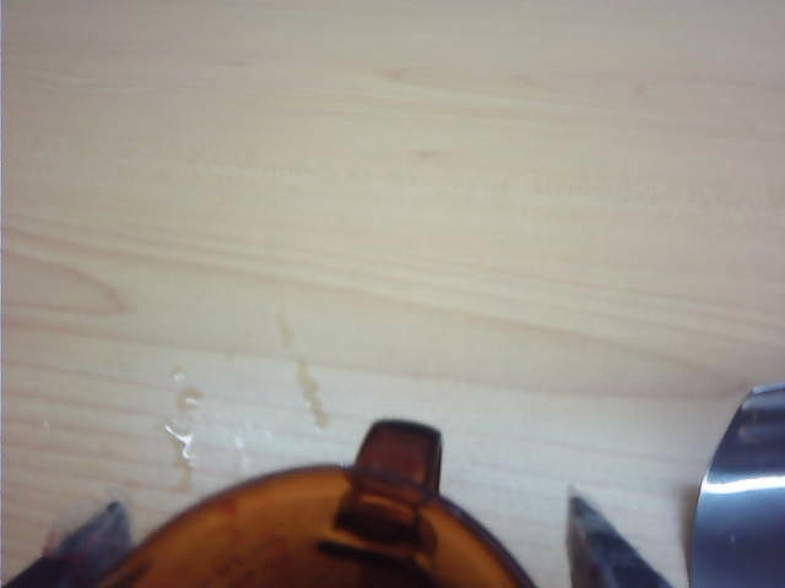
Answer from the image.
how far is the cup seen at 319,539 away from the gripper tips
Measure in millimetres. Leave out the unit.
16
